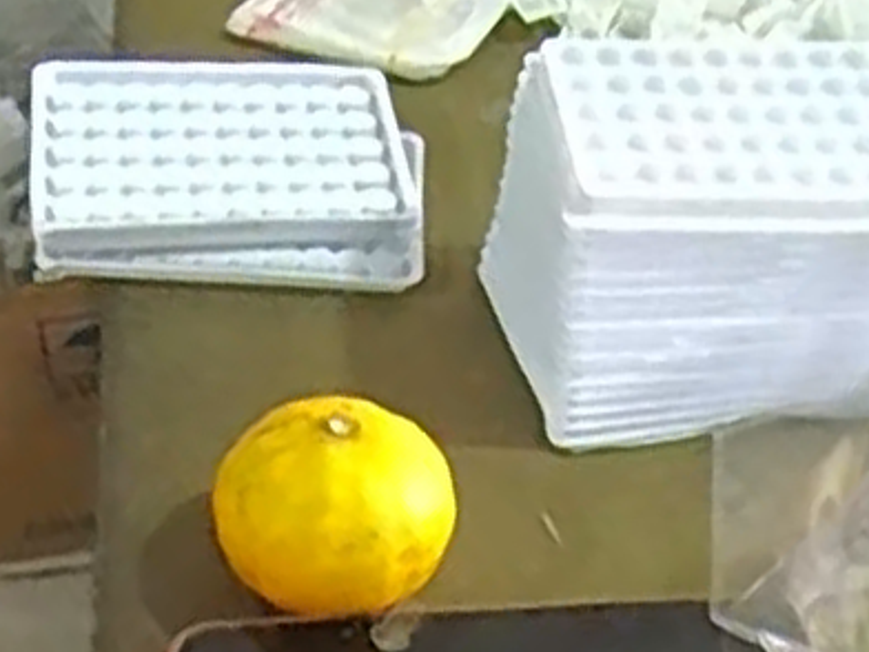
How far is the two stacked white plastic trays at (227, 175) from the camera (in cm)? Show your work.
Edge pixels: (30, 170), (424, 177)
Real span ≈ 13.8 cm
Span in pixels = √((424 - 30)² + (177 - 170)²) = 394 px
Focal length ≈ 1530 px
Depth = focal length · real span / span in pixels = 1530 · 13.8 / 394 = 53.6 cm
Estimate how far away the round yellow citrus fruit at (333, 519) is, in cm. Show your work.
Edge pixels: (211, 505), (457, 505)
Real span ≈ 6.6 cm
Span in pixels = 457 - 211 = 246 px
Depth = focal length · real span / span in pixels = 1530 · 6.6 / 246 = 41.0 cm
